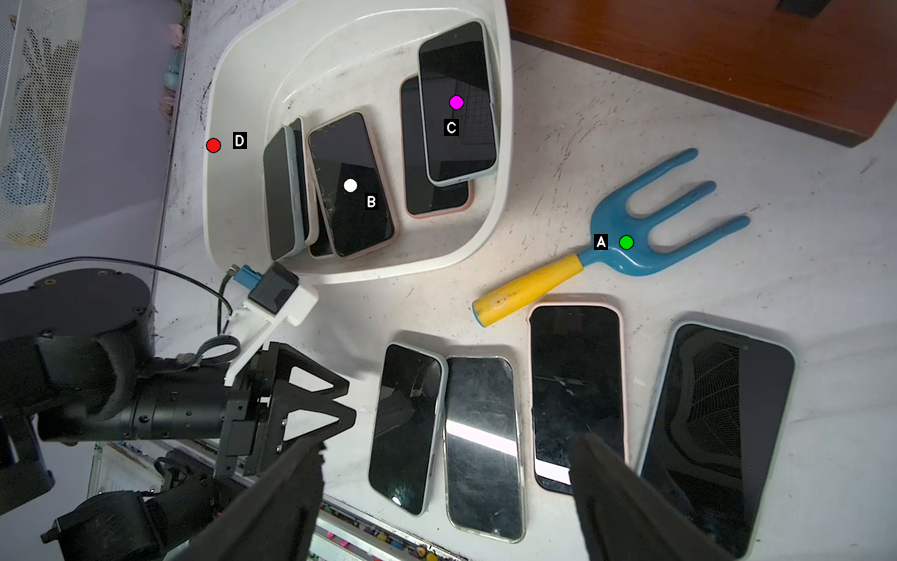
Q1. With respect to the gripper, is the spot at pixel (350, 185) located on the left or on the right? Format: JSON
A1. {"value": "left"}

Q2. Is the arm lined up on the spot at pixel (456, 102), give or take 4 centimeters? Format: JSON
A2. {"value": false}

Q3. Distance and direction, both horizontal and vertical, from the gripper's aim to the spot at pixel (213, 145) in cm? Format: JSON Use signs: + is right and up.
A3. {"right_cm": -27.4, "up_cm": 5.1}

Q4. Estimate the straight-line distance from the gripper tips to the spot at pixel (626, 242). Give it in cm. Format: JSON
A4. {"value_cm": 23.5}

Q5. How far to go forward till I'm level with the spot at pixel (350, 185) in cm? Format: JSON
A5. {"value_cm": 30.6}

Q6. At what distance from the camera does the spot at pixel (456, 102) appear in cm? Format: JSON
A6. {"value_cm": 32.3}

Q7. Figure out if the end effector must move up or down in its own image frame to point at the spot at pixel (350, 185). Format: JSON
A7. {"value": "up"}

